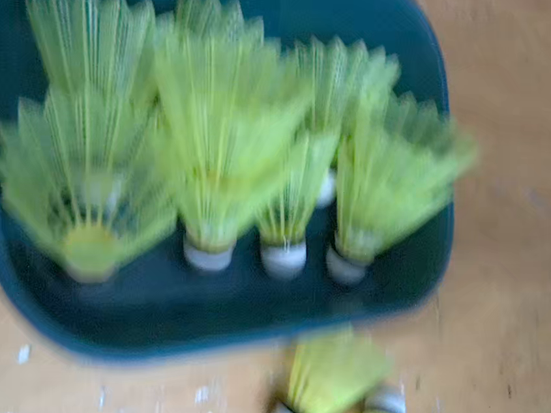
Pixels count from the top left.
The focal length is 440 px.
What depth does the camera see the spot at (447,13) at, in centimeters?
42.4
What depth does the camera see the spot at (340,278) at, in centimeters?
28.5
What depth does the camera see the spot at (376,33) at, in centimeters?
27.7
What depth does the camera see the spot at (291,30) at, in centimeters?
26.8
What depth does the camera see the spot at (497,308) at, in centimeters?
43.7
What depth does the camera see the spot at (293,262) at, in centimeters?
25.4
